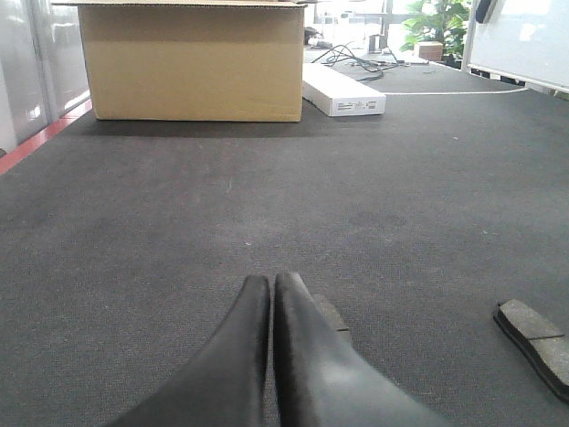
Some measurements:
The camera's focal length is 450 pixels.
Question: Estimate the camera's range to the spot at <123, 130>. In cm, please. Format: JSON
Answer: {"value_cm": 93}

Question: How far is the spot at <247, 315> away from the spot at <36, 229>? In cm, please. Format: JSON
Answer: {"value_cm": 51}

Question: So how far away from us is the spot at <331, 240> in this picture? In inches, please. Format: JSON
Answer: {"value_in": 20}

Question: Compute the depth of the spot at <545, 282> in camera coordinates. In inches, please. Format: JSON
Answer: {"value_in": 18}

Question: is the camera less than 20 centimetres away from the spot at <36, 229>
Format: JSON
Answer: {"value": false}

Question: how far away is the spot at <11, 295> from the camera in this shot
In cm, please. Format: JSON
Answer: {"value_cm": 41}

